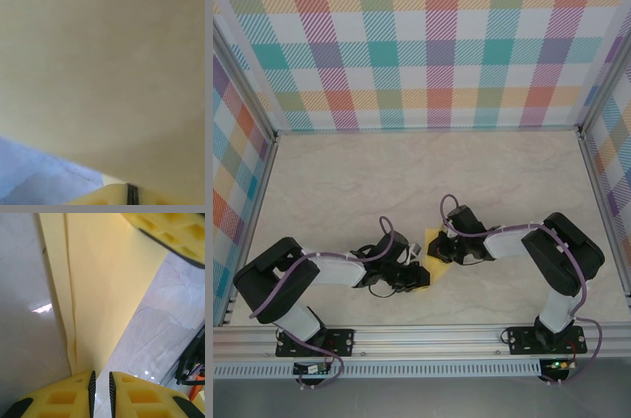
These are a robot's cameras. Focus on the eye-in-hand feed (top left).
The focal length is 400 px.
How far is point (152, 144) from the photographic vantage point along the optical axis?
8.8cm

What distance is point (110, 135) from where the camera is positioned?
0.098 m

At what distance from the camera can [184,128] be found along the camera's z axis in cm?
8.0

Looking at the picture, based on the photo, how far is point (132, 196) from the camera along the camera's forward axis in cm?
8.4

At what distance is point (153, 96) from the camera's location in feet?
0.275

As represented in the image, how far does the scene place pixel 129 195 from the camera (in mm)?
84

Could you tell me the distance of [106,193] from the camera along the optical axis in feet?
0.282

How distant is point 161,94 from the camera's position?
82 mm

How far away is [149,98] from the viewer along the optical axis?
8.5 centimetres
